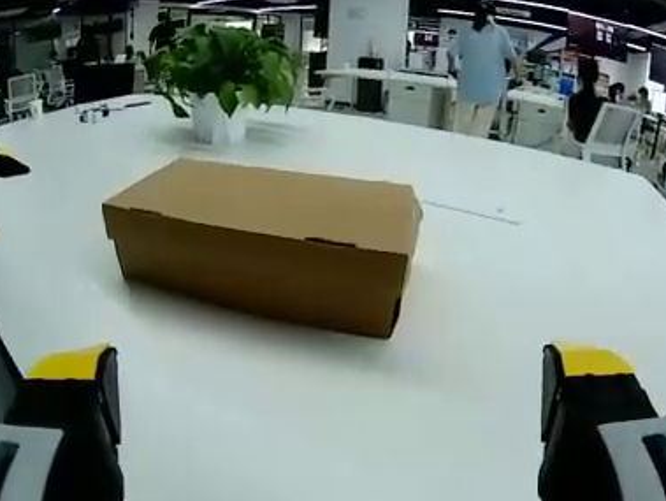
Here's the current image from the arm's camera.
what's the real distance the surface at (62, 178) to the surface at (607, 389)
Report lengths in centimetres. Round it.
83 cm
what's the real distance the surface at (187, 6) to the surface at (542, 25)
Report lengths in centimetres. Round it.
613 cm
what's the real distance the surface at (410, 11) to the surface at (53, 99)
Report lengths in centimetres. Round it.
604 cm
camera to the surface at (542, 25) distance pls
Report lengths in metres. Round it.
4.59 m
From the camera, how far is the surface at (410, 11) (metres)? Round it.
5.18 m
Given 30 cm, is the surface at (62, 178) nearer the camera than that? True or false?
false
